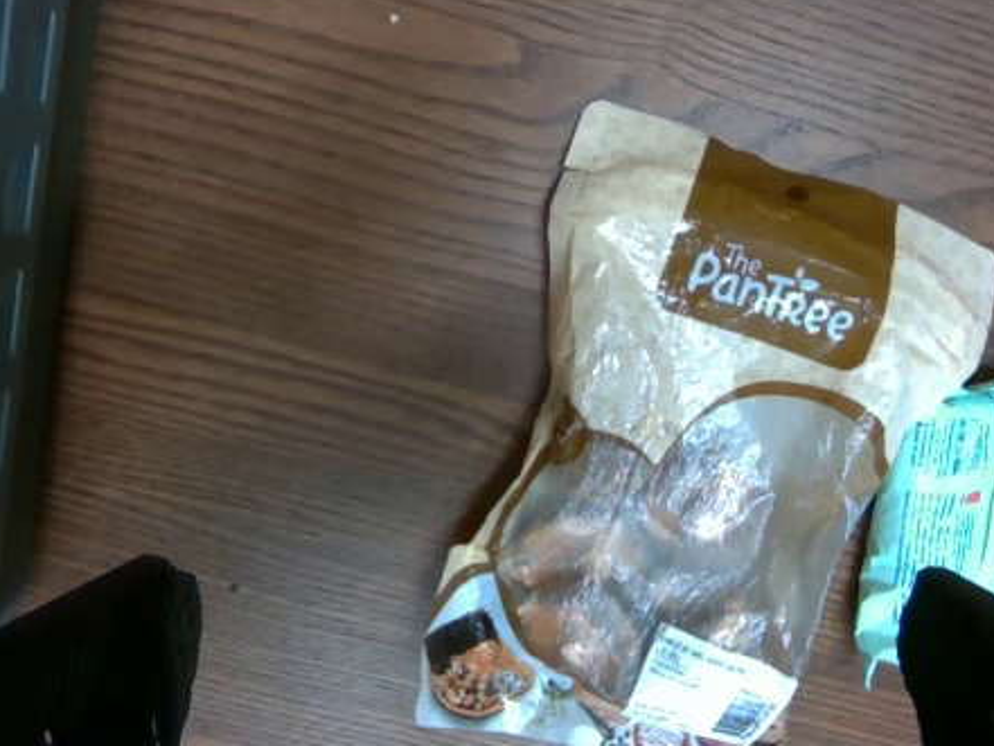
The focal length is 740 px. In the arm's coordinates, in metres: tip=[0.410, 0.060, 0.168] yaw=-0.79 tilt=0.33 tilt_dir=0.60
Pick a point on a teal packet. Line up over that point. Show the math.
Teal packet: pixel (986, 490)
Going straight down, the gripper lands at: (510, 372)
Gap right in the image ≈ 0.165 m
Gap up in the image ≈ -0.038 m
Image right, in the arm's axes = (cos(yaw), sin(yaw)) = (cos(-0.79), sin(-0.79)) = (0.704, -0.710)
Image up, in the arm's axes = (-sin(yaw), cos(yaw)) = (0.710, 0.704)
Move = gap right × image right + gap up × image up = 0.165 × (0.704, -0.710) + (-0.038) × (0.710, 0.704) = (0.089, -0.144) m
Target = tip + move = (0.410, 0.060) + (0.089, -0.144) = (0.499, -0.084) m
Distance to move = √(0.089² + (-0.144)²) = 0.169 m
Lined up before moving (within 0.02 m)? 0.169 ≥ 0.02, so no
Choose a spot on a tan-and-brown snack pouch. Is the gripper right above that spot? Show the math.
Tan-and-brown snack pouch: pixel (771, 305)
Going straight down, the gripper lands at: (510, 372)
Gap right in the image ≈ 0.082 m
Gap up in the image ≈ 0.027 m
Image right, in the arm's axes = (cos(yaw), sin(yaw)) = (cos(-0.79), sin(-0.79)) = (0.704, -0.710)
Image up, in the arm's axes = (-sin(yaw), cos(yaw)) = (0.710, 0.704)
Move = gap right × image right + gap up × image up = 0.082 × (0.704, -0.710) + 0.027 × (0.710, 0.704) = (0.077, -0.039) m
Target = tip + move = (0.410, 0.060) + (0.077, -0.039) = (0.487, 0.021) m
Distance to move = √(0.077² + (-0.039)²) = 0.086 m
Lined up (within 0.02 m)? 0.086 ≥ 0.02, so no
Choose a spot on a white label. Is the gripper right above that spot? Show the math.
White label: pixel (711, 693)
Going straight down, the gripper lands at: (510, 372)
Gap right in the image ≈ 0.068 m
Gap up in the image ≈ -0.105 m
Image right, in the arm's axes = (cos(yaw), sin(yaw)) = (cos(-0.79), sin(-0.79)) = (0.704, -0.710)
Image up, in the arm's axes = (-sin(yaw), cos(yaw)) = (0.710, 0.704)
Move = gap right × image right + gap up × image up = 0.068 × (0.704, -0.710) + (-0.105) × (0.710, 0.704) = (-0.027, -0.122) m
Target = tip + move = (0.410, 0.060) + (-0.027, -0.122) = (0.383, -0.062) m
Distance to move = √((-0.027)² + (-0.122)²) = 0.125 m
Lined up (within 0.02 m)? 0.125 ≥ 0.02, so no
